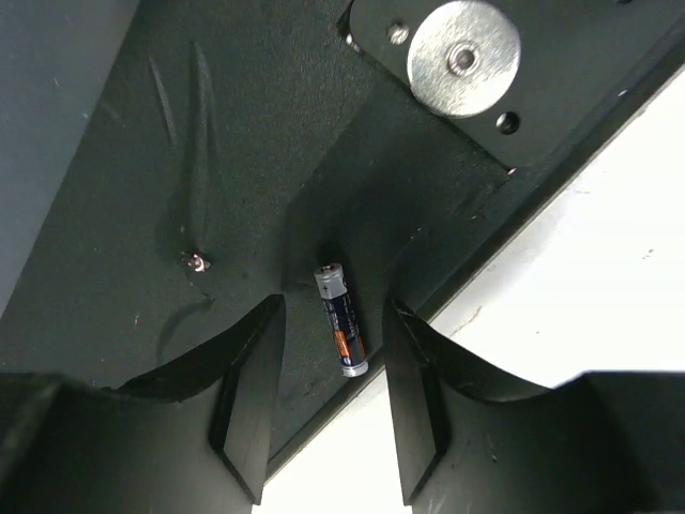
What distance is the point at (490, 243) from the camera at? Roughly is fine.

14 cm

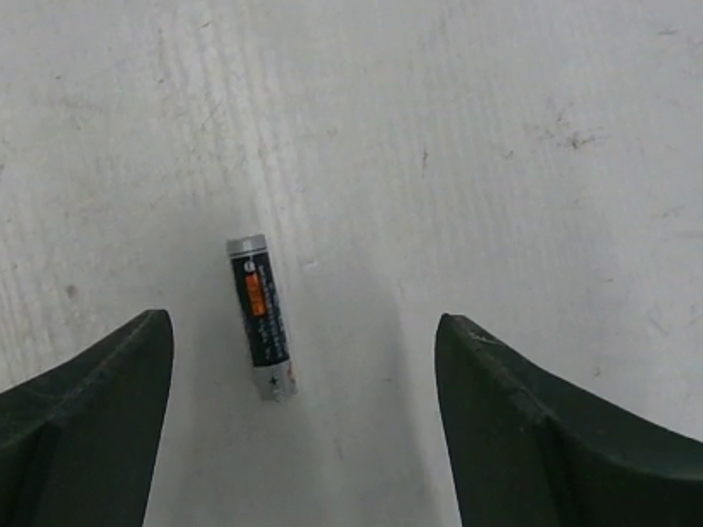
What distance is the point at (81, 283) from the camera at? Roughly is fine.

17 cm

